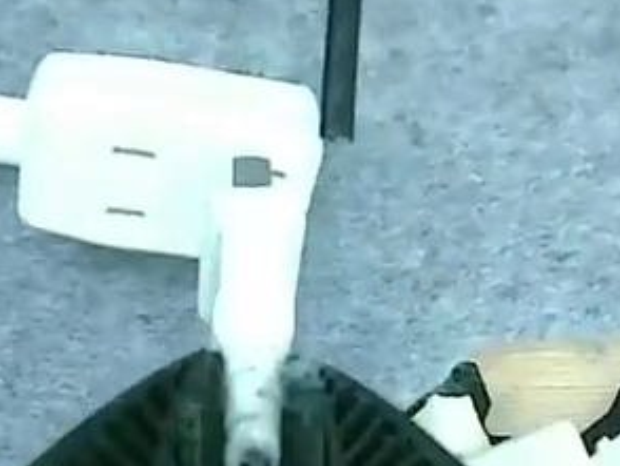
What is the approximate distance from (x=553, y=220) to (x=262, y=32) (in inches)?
2.78

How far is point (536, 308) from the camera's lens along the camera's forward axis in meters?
0.203

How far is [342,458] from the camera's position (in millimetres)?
110

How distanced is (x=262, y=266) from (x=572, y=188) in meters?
0.080

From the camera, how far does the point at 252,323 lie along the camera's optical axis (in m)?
0.130

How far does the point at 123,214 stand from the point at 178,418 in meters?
0.055

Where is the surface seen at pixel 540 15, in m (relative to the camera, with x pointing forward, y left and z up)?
(0.164, -0.040, 0.038)

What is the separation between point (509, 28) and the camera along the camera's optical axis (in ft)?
0.542

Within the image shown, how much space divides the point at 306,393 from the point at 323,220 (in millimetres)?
66

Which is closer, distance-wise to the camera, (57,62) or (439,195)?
(57,62)

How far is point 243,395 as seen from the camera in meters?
0.127

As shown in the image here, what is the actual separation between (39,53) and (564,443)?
0.414 feet

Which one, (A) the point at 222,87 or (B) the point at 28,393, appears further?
(B) the point at 28,393

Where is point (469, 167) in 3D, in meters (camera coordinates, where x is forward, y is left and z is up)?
(0.181, -0.030, 0.013)

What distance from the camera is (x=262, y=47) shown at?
0.539ft

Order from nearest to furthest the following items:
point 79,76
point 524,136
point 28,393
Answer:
point 79,76 < point 524,136 < point 28,393

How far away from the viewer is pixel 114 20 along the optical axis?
0.160m

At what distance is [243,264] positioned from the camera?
13.3cm

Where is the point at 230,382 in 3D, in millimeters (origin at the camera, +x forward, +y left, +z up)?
(128, 11, -20)

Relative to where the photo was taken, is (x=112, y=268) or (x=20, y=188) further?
(x=112, y=268)

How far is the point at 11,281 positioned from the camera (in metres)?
0.189

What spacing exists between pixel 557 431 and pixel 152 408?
107mm

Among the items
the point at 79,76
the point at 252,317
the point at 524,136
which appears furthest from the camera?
the point at 524,136
